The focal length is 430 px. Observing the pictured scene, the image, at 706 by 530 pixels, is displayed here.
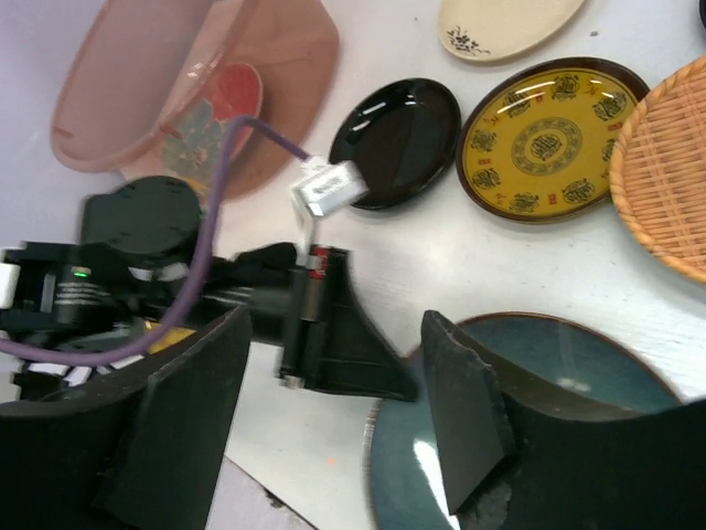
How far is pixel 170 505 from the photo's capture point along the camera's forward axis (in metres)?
0.09

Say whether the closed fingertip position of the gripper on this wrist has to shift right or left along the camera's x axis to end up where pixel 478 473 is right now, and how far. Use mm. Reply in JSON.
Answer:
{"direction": "right", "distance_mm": 32}

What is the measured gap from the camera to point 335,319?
29.8cm

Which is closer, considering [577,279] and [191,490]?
[191,490]

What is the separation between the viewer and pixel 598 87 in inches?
13.48

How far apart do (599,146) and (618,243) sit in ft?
0.27

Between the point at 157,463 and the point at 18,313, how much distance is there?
24.6 cm

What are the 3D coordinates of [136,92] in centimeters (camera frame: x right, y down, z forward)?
(-36.1, -29.8, 71.1)

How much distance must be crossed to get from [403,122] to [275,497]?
38.7cm

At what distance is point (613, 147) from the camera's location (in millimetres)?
300

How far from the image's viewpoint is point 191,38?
0.75 m

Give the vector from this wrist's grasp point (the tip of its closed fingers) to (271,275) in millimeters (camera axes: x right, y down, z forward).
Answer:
(-48, -14, 138)

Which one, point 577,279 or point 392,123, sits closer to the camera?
point 577,279

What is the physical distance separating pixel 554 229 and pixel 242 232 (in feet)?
1.20

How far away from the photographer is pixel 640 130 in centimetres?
29.8

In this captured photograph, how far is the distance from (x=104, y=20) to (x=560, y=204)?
2.278 ft

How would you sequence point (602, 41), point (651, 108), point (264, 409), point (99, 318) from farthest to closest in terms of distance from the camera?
point (264, 409) → point (602, 41) → point (651, 108) → point (99, 318)

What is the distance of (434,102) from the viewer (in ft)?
1.41

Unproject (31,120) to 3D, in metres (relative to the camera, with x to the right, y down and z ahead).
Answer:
(-0.515, -0.241, 0.683)

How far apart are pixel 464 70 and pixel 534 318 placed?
0.27 m

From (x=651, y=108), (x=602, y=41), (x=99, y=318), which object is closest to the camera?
(x=99, y=318)

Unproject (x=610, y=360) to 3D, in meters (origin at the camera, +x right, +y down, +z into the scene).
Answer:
(0.162, 0.056, 0.270)

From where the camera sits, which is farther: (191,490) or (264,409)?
(264,409)

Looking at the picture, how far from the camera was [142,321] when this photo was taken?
29.3 cm

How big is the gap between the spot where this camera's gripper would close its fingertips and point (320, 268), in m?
0.13

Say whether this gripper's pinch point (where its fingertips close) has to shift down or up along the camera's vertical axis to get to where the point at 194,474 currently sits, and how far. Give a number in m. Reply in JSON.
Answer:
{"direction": "down", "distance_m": 0.030}

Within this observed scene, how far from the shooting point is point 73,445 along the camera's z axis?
56mm
